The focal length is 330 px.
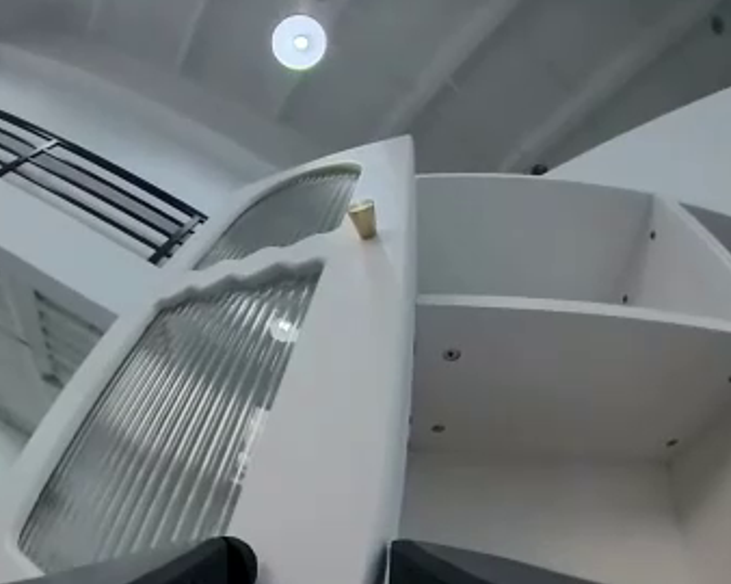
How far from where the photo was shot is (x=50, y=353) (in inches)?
87.03

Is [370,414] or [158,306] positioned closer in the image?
[370,414]

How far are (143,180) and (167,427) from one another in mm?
3051

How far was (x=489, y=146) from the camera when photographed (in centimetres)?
401.7

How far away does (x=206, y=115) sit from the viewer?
3505 millimetres

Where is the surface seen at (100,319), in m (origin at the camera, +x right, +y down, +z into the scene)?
(-1.512, 0.075, 1.530)

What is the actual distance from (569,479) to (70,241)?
2.373m

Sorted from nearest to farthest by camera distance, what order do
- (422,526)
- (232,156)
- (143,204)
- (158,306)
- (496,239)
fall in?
1. (158,306)
2. (422,526)
3. (496,239)
4. (143,204)
5. (232,156)

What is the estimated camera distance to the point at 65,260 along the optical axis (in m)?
1.445

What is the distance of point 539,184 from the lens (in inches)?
19.57

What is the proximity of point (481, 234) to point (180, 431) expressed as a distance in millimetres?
531

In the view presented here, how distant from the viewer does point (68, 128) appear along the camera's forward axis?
2.418 m

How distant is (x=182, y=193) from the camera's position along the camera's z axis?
2.841 m

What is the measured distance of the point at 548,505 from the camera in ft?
1.055

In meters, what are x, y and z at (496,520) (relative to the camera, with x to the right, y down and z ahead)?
(0.166, 0.254, 0.316)

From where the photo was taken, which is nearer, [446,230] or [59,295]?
[446,230]

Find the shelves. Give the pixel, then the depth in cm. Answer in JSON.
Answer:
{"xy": [597, 314], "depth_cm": 24.7}

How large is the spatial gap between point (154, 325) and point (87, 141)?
3657 mm
